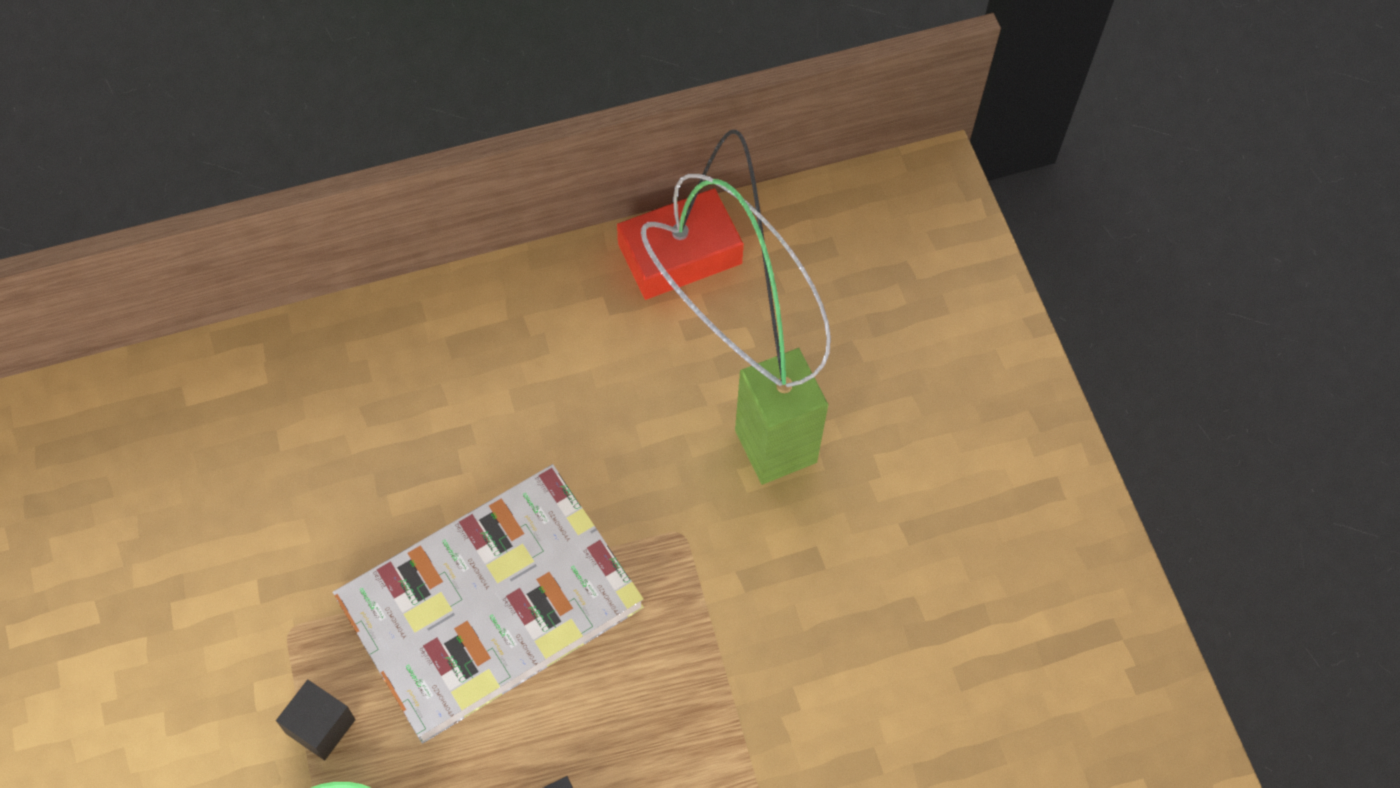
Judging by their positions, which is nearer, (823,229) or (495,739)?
(495,739)

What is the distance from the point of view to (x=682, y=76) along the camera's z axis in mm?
3031

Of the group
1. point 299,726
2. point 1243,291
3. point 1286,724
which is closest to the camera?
point 299,726

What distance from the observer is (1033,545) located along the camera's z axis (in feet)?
5.584

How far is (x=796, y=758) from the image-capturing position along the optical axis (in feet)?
5.272

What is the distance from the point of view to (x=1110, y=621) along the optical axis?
5.478ft

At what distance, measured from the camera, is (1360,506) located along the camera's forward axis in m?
2.700

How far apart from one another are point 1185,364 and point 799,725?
141.4 centimetres

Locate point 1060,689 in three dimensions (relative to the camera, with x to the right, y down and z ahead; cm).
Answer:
(34.0, 27.8, 164.0)

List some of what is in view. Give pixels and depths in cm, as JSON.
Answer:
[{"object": "cube", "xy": [316, 719], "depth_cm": 156.8}]

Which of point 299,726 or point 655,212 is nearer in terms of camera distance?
point 299,726

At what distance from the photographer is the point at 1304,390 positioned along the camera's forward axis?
109.67 inches

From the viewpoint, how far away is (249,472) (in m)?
1.722

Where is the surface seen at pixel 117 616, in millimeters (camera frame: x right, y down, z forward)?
(-554, 212, 1655)

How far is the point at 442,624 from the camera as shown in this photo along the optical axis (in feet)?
5.348

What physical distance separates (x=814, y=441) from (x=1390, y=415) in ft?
4.824

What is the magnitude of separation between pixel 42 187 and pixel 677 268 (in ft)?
5.168

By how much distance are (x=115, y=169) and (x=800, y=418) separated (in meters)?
1.746
